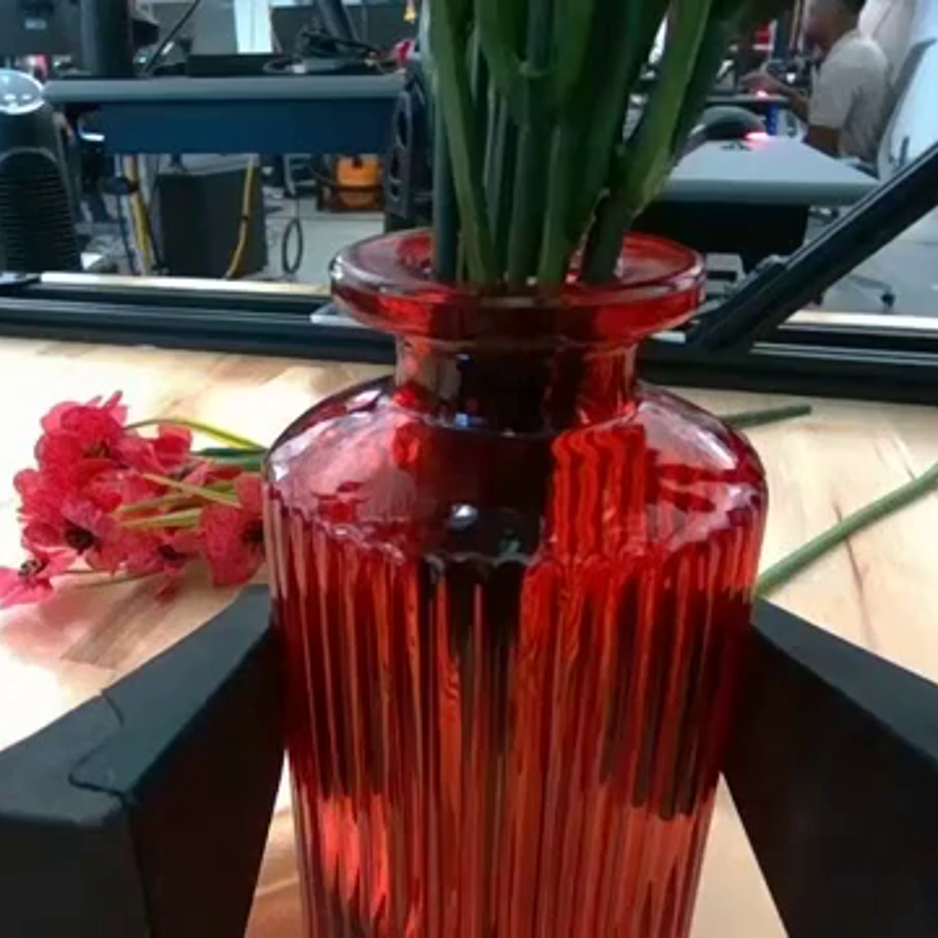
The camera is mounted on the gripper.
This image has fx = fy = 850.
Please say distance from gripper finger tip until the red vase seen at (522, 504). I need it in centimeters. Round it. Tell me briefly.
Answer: Roughly 4 centimeters.
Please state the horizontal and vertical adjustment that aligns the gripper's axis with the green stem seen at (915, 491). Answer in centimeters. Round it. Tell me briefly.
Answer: Move the gripper 18 centimeters right and 6 centimeters down.
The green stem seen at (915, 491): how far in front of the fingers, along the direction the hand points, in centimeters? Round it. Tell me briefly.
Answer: Still 21 centimeters.
